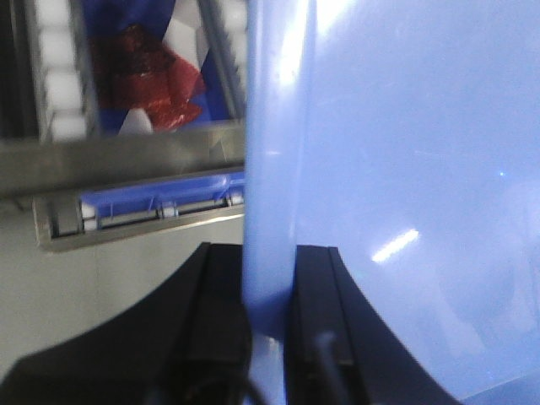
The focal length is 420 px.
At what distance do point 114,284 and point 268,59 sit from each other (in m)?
1.001

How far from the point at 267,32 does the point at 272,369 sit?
8.1 cm

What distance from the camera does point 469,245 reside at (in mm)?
191

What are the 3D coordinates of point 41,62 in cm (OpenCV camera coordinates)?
(-17.6, -9.8, 34.0)

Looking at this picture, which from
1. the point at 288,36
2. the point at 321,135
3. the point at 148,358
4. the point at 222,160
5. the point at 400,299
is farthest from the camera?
the point at 222,160

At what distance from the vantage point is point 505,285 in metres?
0.211

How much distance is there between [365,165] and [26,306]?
103.6cm

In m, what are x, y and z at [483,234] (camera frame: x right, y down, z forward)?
(0.103, 0.023, 0.193)

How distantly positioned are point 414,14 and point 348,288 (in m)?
0.101

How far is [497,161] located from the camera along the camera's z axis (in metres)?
0.182

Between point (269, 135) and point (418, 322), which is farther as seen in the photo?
point (418, 322)

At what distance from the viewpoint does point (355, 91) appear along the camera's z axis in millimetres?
138

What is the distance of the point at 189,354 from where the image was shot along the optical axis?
76mm

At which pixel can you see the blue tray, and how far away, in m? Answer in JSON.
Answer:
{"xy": [405, 169], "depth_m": 0.160}

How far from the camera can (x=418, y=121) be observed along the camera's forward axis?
0.503ft

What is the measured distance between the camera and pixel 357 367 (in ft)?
0.222

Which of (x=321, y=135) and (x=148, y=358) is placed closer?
(x=148, y=358)

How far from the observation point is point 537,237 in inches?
7.78
